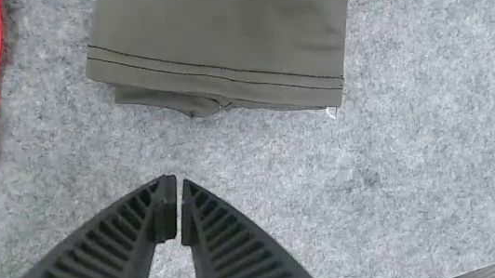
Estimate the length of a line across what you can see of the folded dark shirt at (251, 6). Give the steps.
Actual size ~ 14.8 cm
Edges: (96, 6), (346, 6)
Size in pixels = 346 - 96 = 250 px
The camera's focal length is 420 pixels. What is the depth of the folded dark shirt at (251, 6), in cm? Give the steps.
Depth = focal length * actual size / size in pixels = 420 * 14.8 / 250 = 24.9 cm
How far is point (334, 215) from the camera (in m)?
0.315
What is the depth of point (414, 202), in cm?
32.8
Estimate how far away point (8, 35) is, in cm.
25.0
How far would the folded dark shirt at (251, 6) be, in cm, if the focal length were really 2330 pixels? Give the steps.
Depth = focal length * actual size / size in pixels = 2330 * 14.8 / 250 = 137.9 cm
